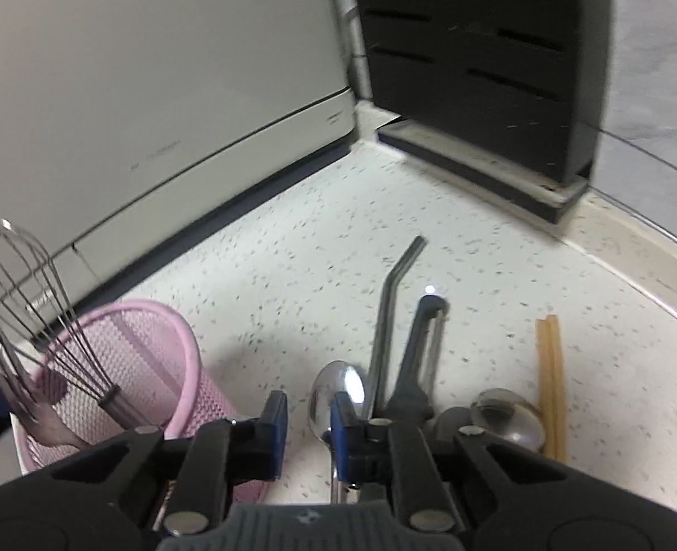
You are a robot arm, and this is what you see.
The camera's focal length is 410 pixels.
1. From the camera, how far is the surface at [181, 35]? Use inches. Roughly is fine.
about 10 in
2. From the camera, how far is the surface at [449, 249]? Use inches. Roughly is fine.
about 11 in
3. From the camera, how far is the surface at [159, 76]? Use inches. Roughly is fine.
about 10 in
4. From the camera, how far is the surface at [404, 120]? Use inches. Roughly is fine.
about 13 in
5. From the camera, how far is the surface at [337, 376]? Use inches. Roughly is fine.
about 9 in
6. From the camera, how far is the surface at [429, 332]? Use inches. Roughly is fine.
about 9 in
